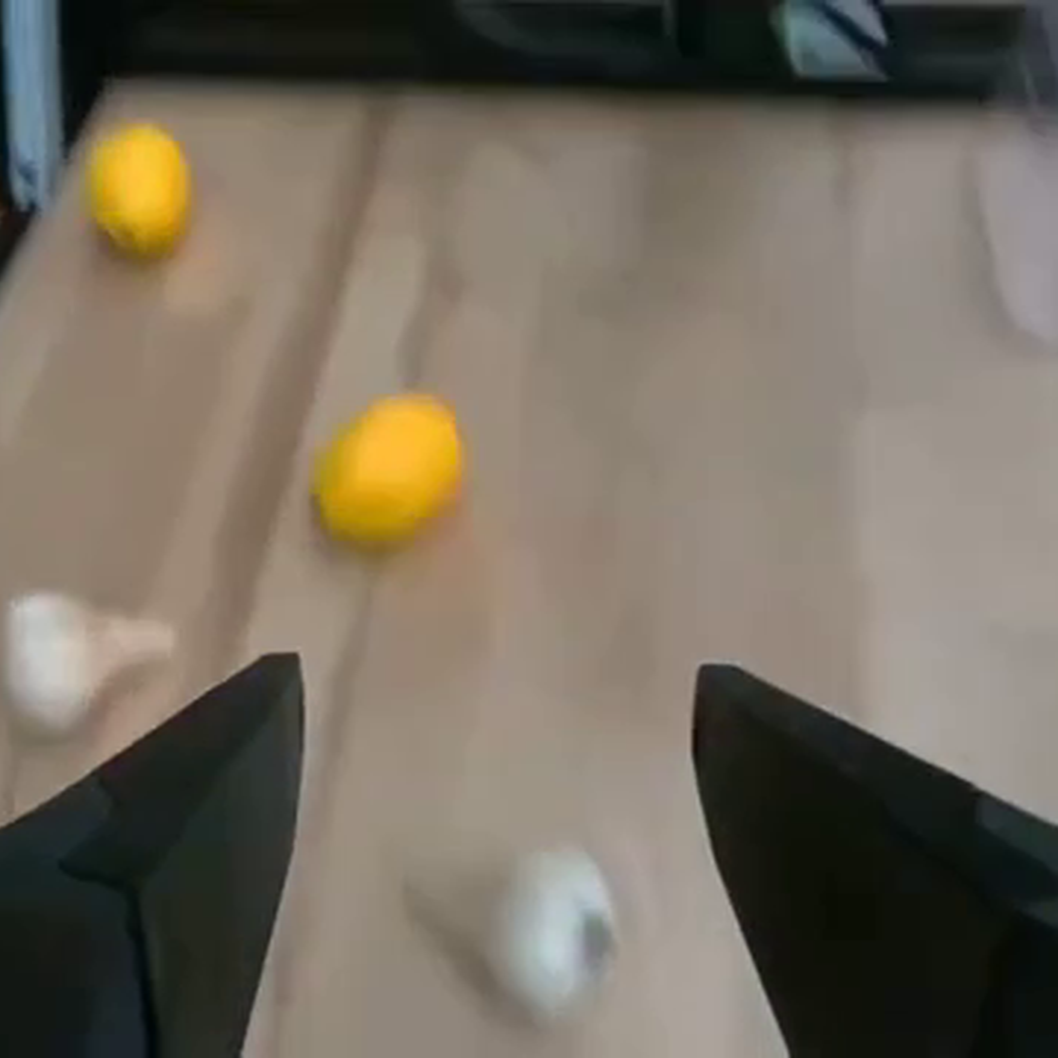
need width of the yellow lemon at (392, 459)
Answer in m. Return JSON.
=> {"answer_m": 0.066}
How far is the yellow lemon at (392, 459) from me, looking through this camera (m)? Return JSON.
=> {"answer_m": 0.363}
